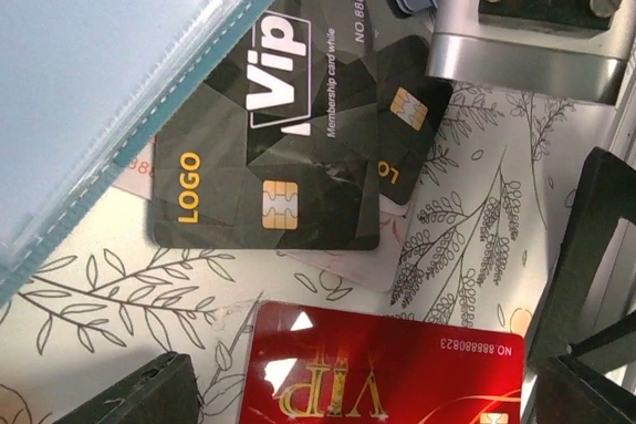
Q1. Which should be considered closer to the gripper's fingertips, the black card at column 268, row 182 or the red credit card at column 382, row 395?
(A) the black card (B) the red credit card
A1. B

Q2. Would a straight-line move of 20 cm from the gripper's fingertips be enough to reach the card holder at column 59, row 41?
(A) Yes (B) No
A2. A

